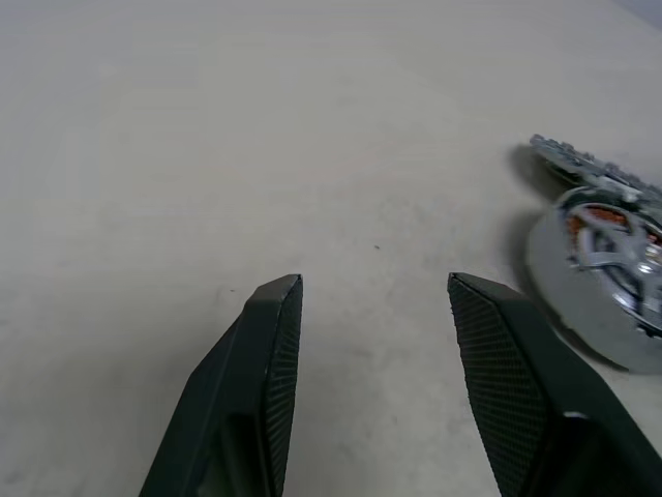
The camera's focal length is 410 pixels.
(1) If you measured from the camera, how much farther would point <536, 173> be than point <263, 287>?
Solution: 18.6 cm
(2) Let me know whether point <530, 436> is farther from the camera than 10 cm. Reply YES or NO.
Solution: NO
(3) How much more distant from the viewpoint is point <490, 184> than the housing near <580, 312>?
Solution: 8.1 cm
